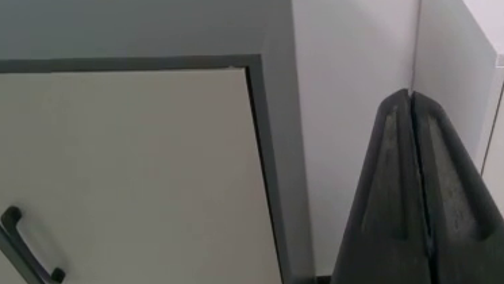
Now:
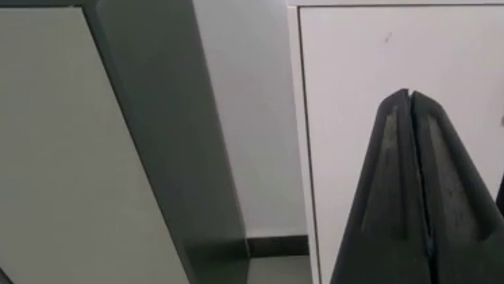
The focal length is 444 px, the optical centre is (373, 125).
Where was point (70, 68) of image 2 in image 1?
[218, 136]
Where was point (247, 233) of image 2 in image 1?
[317, 271]
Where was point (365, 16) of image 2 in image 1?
out of view
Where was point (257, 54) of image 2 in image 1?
[360, 89]
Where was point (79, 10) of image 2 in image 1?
[242, 71]
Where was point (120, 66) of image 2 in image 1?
[273, 132]
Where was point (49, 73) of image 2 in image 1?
[191, 142]
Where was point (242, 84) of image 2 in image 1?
[339, 121]
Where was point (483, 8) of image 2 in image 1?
out of view
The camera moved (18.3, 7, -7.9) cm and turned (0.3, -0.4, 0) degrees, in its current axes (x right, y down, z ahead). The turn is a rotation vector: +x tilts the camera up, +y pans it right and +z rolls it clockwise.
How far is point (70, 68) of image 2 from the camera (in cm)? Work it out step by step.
Same point in image 1: (218, 136)
Lens distortion: small
Corrected for the turn = (218, 136) rotated by (-0.3, 0.4, 0) degrees = (221, 138)
Shift in x = 221 − 70 = 151 px
Pixels from centre = 221 − 373 = -152 px
Depth = (focal length × move right − pixels from centre × move ahead) / shift = (444 × 18.3 − (-152) × (-7.9)) / 151 = (8125.2 − 1200.8) / 151 = 6924.4 / 151 = 45.9 cm
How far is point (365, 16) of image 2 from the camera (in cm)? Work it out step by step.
Same point in image 1: out of view, so can't triangulate
Depth ≈ 44.2 cm
